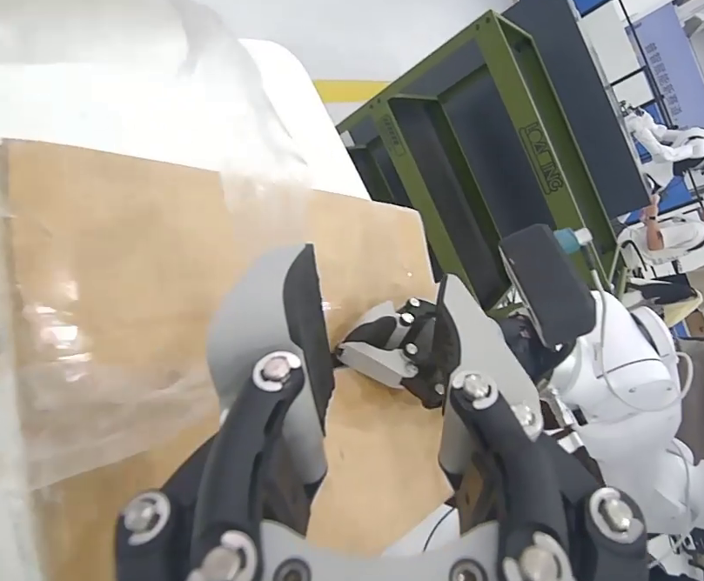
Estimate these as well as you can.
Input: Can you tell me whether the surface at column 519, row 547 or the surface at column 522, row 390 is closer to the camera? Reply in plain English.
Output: The closer one is the surface at column 519, row 547.
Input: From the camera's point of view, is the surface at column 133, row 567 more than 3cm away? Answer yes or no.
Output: yes
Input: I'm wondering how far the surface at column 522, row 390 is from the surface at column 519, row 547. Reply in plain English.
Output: I get 3.5cm.
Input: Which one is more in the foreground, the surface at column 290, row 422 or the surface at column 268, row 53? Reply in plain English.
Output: Going with the surface at column 290, row 422.
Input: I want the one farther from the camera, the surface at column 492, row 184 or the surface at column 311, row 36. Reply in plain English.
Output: The surface at column 311, row 36 lies farther out.
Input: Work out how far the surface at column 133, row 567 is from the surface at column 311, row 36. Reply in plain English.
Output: 200.3cm or so.
